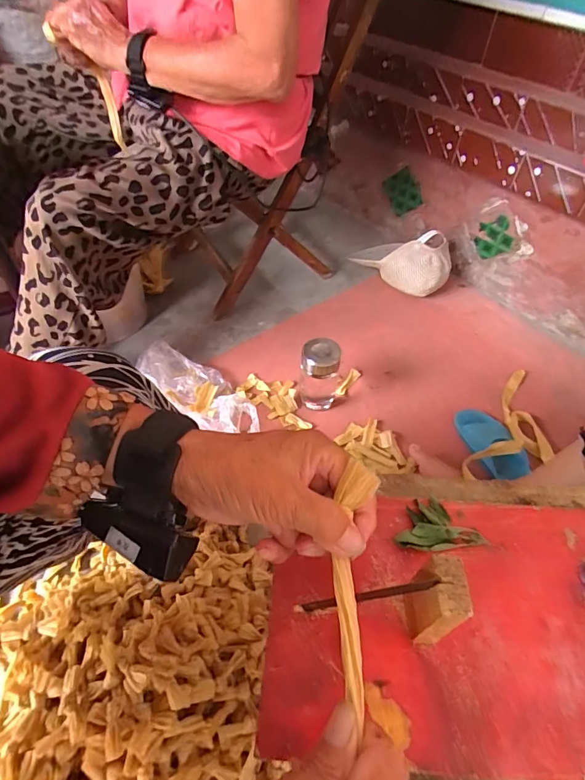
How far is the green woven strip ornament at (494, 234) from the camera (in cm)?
112.0
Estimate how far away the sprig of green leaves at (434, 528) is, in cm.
33.8
